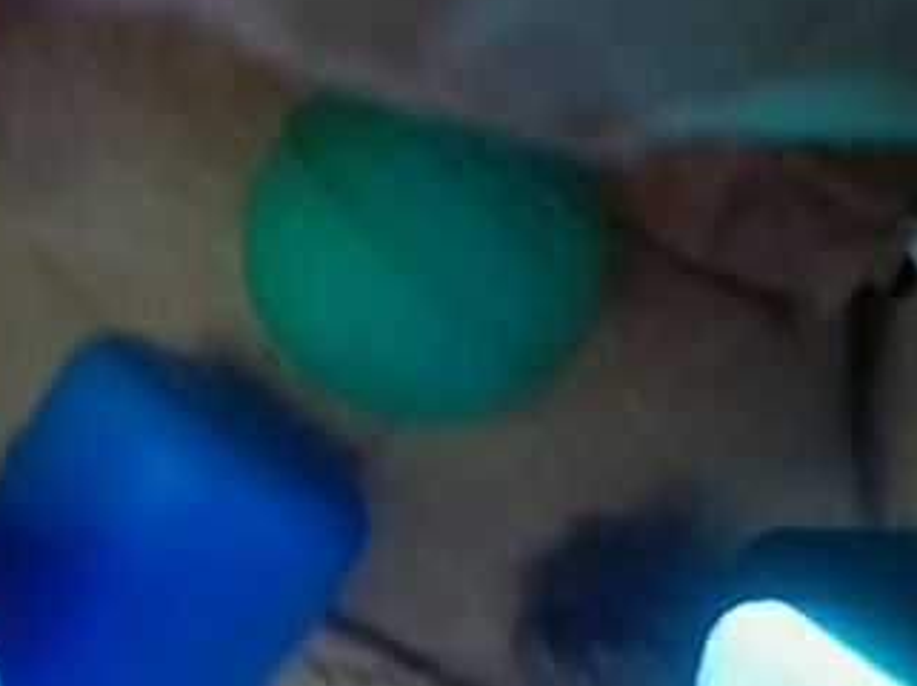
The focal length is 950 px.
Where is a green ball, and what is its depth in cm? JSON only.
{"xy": [424, 258], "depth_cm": 9.8}
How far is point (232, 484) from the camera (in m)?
0.08
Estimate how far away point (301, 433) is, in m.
0.12
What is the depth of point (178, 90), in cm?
12.2
